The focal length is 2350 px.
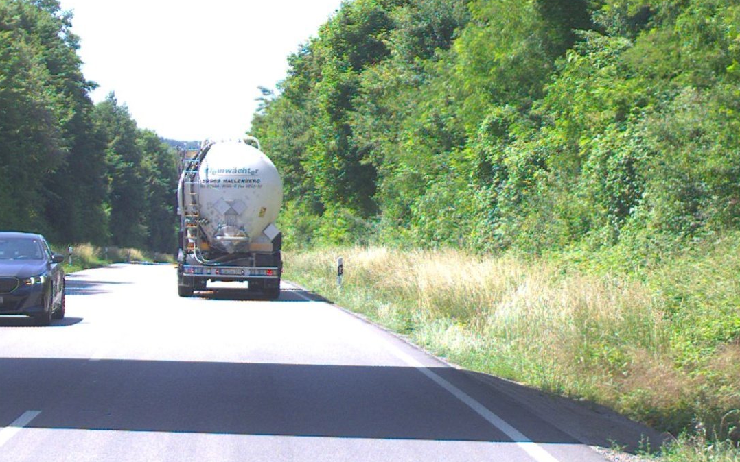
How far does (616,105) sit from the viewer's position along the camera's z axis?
53.5m

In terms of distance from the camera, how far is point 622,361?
90.2ft

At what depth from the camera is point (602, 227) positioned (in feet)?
168

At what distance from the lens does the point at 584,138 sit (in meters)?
57.6

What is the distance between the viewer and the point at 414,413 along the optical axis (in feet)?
64.3

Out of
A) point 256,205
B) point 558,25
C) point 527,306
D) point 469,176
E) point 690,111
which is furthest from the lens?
point 469,176

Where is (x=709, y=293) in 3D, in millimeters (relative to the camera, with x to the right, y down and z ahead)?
(4726, 862, 32894)

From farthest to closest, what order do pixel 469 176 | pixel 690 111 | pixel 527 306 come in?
1. pixel 469 176
2. pixel 690 111
3. pixel 527 306

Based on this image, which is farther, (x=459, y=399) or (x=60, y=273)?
(x=60, y=273)

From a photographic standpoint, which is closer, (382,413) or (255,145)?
(382,413)

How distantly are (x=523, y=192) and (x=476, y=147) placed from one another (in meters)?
6.89

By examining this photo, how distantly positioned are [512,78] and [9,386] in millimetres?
41844

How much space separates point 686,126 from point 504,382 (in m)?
18.5

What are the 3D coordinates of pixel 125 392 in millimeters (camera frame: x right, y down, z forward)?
(-2265, 1489, 21764)

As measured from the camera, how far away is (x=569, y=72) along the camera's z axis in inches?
2452

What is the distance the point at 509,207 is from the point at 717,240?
77.2ft

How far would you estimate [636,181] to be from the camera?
158ft

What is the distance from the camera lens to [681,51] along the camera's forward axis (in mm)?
47426

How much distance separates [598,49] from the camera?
6249 centimetres

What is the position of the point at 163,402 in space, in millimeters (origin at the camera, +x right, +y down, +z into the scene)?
(-1817, 1503, 20679)

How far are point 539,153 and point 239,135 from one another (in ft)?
28.7

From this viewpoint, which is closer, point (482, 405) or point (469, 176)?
point (482, 405)

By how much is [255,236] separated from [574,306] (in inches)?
923
